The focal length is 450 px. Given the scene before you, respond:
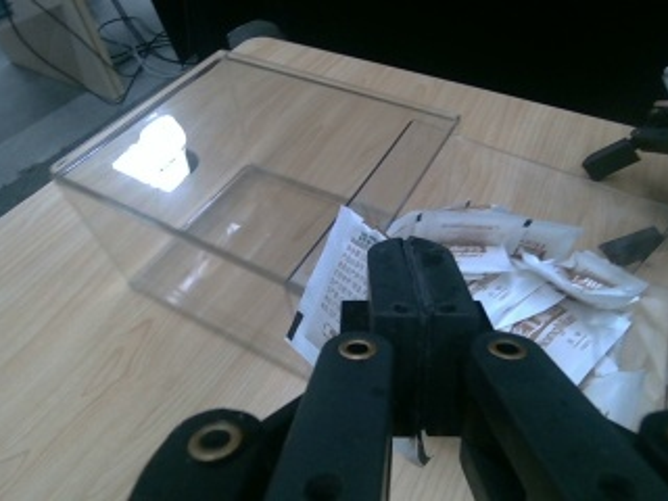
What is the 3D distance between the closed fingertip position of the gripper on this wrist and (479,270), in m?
0.16

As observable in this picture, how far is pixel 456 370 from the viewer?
80 millimetres

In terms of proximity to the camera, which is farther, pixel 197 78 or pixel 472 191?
pixel 197 78

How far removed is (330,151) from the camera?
14.11 inches

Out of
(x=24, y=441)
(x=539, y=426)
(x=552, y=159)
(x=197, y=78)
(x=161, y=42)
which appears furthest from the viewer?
(x=161, y=42)

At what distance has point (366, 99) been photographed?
0.30 metres

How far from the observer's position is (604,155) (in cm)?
36.8

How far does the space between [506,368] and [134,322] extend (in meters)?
0.31

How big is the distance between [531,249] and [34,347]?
33.9 cm

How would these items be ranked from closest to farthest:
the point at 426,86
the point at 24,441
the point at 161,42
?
the point at 24,441, the point at 426,86, the point at 161,42

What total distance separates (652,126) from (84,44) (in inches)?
63.38

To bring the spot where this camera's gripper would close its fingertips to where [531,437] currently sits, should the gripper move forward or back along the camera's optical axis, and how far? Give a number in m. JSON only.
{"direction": "back", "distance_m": 0.060}

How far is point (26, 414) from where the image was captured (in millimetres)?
287

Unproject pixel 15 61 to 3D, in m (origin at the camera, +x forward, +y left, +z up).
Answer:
(1.756, 1.191, 0.709)

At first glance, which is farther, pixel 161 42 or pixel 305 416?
pixel 161 42

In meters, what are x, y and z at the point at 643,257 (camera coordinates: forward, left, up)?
(0.252, -0.180, -0.004)

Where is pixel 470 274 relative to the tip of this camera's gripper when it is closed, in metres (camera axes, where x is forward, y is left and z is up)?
(0.141, -0.062, -0.006)

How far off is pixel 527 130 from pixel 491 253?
0.22m

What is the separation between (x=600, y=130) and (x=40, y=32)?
1.74 meters

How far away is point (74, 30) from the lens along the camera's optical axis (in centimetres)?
144.0

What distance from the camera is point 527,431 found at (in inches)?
2.13

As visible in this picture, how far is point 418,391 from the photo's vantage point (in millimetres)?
82

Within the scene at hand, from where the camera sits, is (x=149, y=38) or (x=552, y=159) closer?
(x=552, y=159)

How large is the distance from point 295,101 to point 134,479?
0.866 feet

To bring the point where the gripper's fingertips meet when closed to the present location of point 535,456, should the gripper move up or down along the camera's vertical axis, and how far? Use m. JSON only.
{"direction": "down", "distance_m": 0.016}

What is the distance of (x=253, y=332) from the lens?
29.2 centimetres

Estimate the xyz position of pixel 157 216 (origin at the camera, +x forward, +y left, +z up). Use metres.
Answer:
(0.350, 0.133, 0.026)
